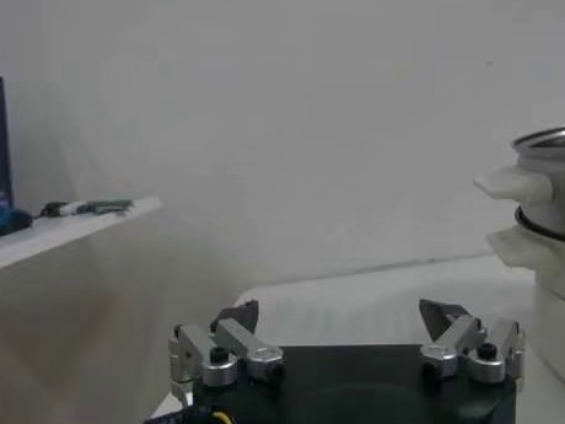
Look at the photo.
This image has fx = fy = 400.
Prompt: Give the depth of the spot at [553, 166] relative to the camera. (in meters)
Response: 0.292 meters

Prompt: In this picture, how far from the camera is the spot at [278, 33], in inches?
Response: 27.1 inches

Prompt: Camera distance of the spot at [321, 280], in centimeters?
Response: 73.2 centimeters

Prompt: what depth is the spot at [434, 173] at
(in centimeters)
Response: 68.2 centimeters

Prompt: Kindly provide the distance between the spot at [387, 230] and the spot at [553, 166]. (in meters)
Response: 0.432 meters

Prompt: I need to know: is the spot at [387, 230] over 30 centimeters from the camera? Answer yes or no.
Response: Yes

